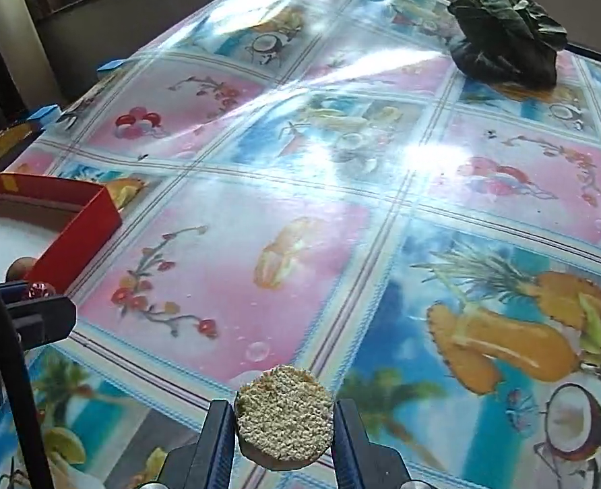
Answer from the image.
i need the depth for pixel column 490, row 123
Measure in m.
0.295
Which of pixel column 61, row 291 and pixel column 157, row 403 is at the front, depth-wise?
pixel column 157, row 403
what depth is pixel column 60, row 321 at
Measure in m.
0.146
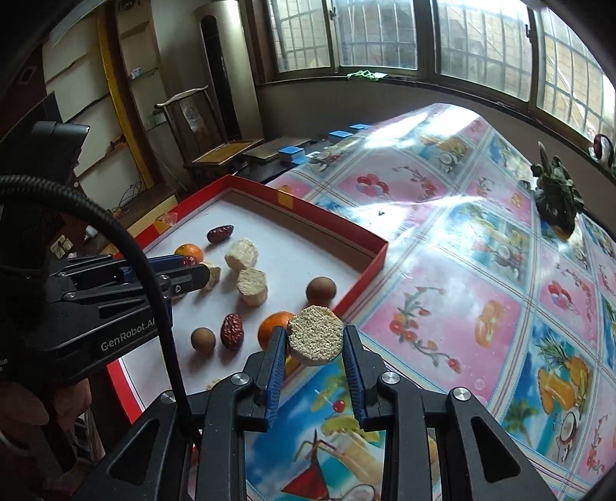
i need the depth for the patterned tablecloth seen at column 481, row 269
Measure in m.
0.208
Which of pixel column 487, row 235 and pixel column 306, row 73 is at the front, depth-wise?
pixel column 487, row 235
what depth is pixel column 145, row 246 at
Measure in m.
0.268
